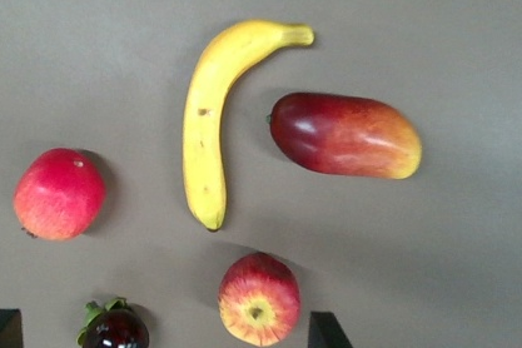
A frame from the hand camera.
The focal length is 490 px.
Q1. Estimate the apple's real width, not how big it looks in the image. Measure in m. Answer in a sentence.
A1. To grasp the apple, the gripper must open about 0.068 meters.

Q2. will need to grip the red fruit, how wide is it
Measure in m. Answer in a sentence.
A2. The red fruit is approximately 0.081 meters in width.

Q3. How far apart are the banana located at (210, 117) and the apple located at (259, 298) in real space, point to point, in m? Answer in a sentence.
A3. Between the banana and the apple, the distance is 0.153 meters.

